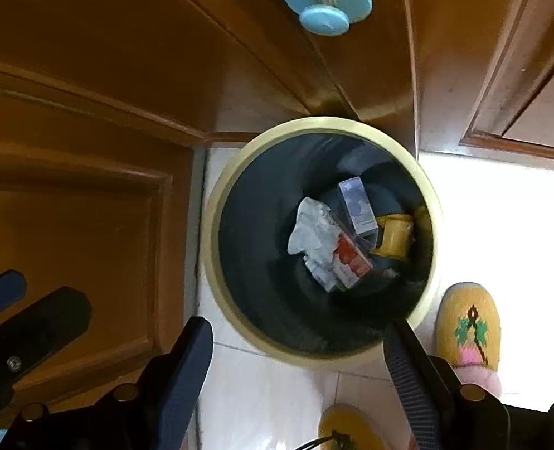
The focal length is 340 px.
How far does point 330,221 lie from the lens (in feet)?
1.57

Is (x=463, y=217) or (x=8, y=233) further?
(x=463, y=217)

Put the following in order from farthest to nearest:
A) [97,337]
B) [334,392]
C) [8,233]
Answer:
1. [334,392]
2. [97,337]
3. [8,233]

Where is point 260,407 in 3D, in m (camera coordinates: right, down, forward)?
(-0.035, 0.334, 0.574)

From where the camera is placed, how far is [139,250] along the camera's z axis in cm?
47.9

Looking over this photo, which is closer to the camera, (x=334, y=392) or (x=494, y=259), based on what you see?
(x=494, y=259)

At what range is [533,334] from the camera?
40.6 centimetres

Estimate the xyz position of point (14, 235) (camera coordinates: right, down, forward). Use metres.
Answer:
(-0.276, 0.007, 0.286)

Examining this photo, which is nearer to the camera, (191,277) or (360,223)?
(360,223)

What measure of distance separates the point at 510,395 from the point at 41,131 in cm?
73.3

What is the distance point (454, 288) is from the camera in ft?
1.46

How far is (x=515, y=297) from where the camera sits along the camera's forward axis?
41.9cm

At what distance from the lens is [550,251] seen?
396 mm

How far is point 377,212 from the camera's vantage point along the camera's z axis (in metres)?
0.47

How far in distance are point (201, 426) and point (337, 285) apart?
0.44 metres

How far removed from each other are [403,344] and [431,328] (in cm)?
43.0

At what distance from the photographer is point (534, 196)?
0.41 meters

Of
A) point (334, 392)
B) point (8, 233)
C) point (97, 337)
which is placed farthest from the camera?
point (334, 392)

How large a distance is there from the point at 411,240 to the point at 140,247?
0.39 m

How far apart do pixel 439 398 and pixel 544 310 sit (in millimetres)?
498

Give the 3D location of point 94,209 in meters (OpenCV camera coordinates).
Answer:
(-0.233, -0.022, 0.397)

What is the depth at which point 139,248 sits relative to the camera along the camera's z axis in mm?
479

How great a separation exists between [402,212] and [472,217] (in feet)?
0.36
